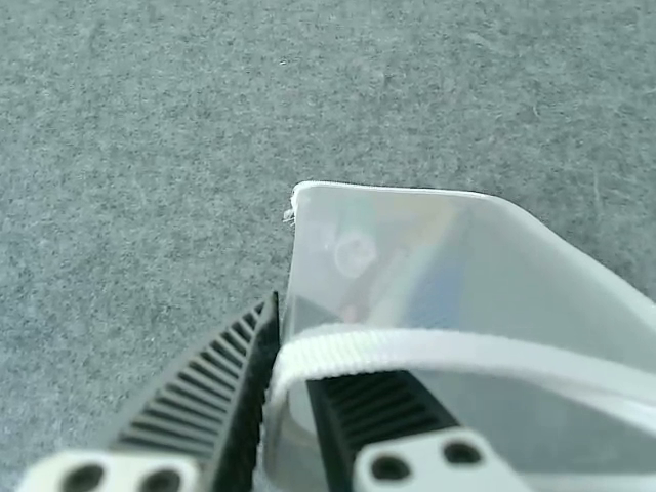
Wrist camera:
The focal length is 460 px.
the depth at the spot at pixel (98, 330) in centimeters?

27.4

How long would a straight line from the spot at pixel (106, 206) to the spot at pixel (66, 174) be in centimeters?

4.0

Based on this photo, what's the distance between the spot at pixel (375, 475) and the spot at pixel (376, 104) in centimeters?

26.4

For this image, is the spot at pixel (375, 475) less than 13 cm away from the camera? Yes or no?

Yes

